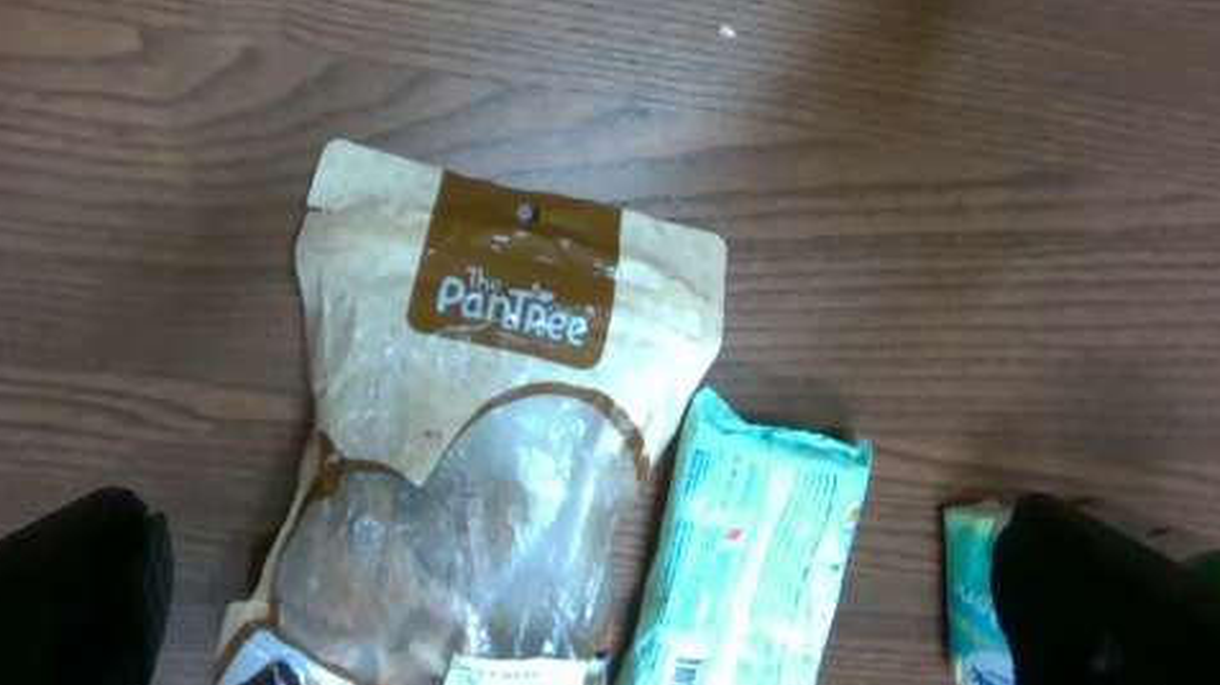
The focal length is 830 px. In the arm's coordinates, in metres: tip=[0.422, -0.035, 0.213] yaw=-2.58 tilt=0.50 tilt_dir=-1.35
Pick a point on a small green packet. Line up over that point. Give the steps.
Small green packet: pixel (980, 655)
Going straight down, the gripper lands at: (450, 353)
Error right in the image ≈ 0.210 m
Error up in the image ≈ -0.122 m
Image right, in the arm's axes = (cos(yaw), sin(yaw)) = (cos(-2.58), sin(-2.58)) = (-0.846, -0.533)
Image up, in the arm's axes = (-sin(yaw), cos(yaw)) = (0.533, -0.846)
Move = error right × image right + error up × image up = 0.210 × (-0.846, -0.533) + (-0.122) × (0.533, -0.846) = (-0.243, -0.009) m
New position = tip + move = (0.422, -0.035) + (-0.243, -0.009) = (0.179, -0.044) m
Distance to move = √((-0.243)² + (-0.009)²) = 0.243 m
Already lined up (within 0.02 m)? 0.243 ≥ 0.02, so no
